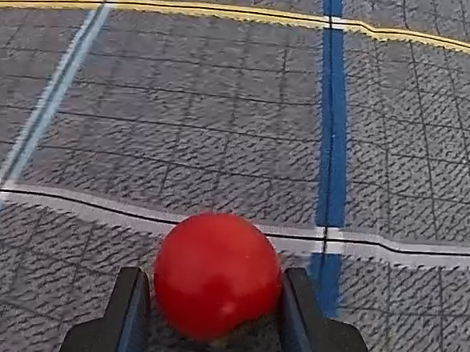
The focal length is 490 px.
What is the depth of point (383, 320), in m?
0.122
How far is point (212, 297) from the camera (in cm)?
10.5
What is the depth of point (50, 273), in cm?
13.4
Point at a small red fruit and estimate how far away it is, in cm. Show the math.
Position in the image: (218, 276)
Edge pixels: (158, 301), (271, 243)
Size in the image = sqrt((271 - 158)^2 + (301 - 243)^2) = 127 px
Actual size: about 2.9 cm
Distance = focal length * actual size / size in the image = 490 * 2.9 / 127 = 11.2 cm
